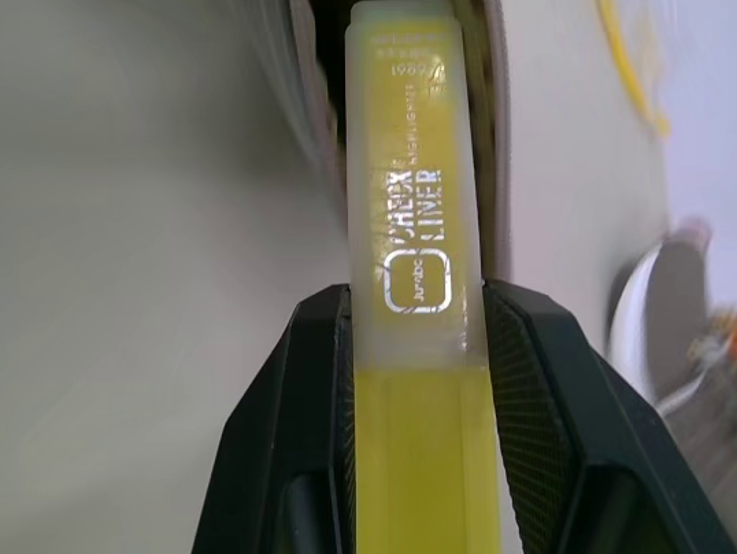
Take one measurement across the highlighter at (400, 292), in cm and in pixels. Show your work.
Physical size ≈ 2.3 cm
Opposite edges: (351, 294), (481, 291)
Apparent size = sqrt((481 - 351)^2 + (294 - 291)^2) = 130 px
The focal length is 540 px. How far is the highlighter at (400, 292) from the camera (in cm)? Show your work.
Distance from the camera = focal length * physical size / apparent size = 540 * 2.3 / 130 = 9.6 cm
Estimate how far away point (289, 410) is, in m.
0.065
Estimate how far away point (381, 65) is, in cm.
10.6
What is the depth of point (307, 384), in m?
0.068
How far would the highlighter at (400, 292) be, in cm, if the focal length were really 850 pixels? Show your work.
Distance from the camera = focal length * physical size / apparent size = 850 * 2.3 / 130 = 15.0 cm
